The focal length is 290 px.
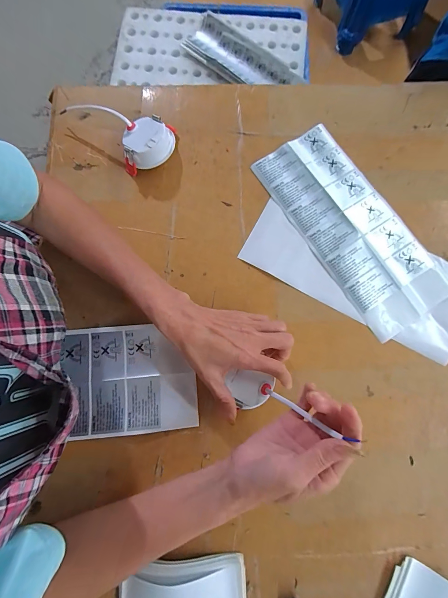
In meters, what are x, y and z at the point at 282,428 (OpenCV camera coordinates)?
(0.059, 0.130, 0.291)

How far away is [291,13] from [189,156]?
2.912 feet

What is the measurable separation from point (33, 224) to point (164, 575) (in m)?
0.406

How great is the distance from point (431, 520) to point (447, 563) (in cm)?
4.4

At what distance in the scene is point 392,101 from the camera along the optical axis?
41.7 cm

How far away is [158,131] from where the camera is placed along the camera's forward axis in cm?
38.7

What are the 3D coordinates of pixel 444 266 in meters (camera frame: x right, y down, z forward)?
(0.292, -0.043, 0.384)

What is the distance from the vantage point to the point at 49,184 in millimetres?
323

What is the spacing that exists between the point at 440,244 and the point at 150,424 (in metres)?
0.443

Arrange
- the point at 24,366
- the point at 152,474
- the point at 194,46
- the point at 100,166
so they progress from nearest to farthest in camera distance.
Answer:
the point at 24,366 → the point at 152,474 → the point at 100,166 → the point at 194,46

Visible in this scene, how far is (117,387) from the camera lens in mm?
353

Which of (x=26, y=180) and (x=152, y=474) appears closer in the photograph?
(x=26, y=180)

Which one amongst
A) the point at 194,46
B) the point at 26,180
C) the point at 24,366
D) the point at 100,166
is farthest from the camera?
the point at 194,46

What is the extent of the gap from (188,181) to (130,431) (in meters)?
0.334

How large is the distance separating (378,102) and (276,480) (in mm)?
504

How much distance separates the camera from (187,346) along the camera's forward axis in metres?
0.304

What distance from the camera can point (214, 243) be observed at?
1.281 ft

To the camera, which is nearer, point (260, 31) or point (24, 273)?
point (24, 273)

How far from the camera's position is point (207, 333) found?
0.305m

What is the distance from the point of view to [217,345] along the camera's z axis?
0.989ft

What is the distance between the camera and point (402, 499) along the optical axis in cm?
33.7

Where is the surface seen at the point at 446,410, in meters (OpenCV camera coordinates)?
(0.273, 0.137, 0.356)

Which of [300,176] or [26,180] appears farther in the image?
[300,176]
